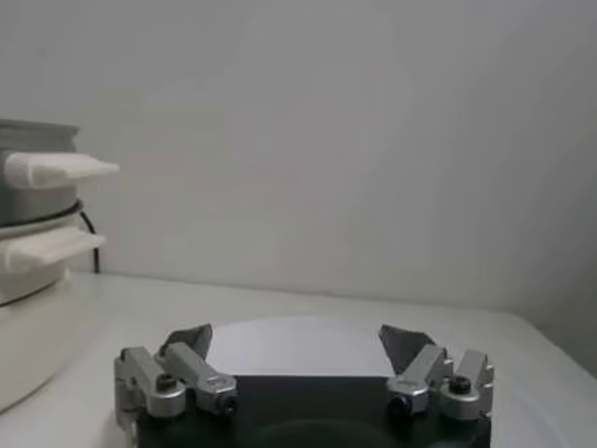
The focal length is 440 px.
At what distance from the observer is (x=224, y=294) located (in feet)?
2.08

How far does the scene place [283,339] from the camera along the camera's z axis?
1.528ft

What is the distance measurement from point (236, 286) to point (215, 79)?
0.30m

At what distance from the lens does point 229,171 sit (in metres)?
0.64

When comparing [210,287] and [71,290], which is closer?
[71,290]

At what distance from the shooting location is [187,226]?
0.66 metres

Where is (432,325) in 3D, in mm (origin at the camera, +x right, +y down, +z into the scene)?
(174, 133, 586)

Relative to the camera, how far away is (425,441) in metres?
0.13

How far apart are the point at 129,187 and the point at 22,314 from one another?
35.7 cm

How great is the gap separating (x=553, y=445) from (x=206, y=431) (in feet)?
0.94

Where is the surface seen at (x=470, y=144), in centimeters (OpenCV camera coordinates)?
(23.4, -10.9, 61.8)

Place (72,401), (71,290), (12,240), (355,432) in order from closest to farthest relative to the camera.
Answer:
(355,432) < (12,240) < (72,401) < (71,290)

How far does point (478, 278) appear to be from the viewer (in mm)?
655

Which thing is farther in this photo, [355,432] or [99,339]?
[99,339]

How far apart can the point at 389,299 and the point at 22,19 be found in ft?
2.21

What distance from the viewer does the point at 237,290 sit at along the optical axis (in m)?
0.66

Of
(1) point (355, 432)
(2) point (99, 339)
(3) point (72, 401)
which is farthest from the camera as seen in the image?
(2) point (99, 339)

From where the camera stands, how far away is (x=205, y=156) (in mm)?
638

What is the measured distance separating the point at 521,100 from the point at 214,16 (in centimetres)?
42.9

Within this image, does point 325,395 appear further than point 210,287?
No

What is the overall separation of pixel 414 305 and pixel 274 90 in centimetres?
36.9

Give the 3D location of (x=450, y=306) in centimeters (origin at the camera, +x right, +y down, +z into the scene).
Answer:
(22.3, 12.2, 66.3)

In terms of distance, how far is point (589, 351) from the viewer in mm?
669
